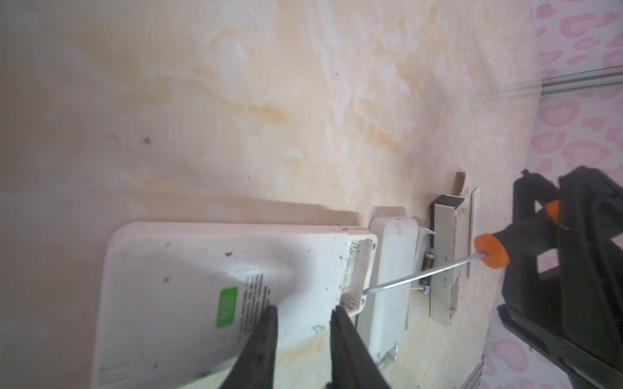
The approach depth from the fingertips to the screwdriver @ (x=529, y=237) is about 3.6cm.
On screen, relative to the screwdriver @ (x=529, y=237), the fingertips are lower.
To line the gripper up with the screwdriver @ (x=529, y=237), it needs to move 12.8cm right.
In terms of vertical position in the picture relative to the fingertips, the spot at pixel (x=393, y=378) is further down.
